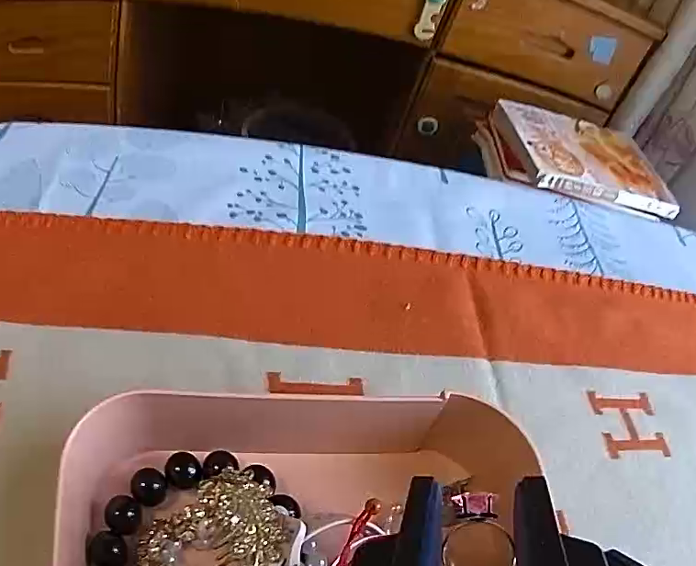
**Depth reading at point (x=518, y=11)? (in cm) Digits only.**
76.5

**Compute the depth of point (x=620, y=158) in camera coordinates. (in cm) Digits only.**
72.5

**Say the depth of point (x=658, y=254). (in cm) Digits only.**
40.7

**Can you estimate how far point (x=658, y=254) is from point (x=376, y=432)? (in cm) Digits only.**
31.1

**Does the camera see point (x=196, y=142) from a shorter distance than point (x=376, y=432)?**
No.

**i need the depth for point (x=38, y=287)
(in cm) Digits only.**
26.4

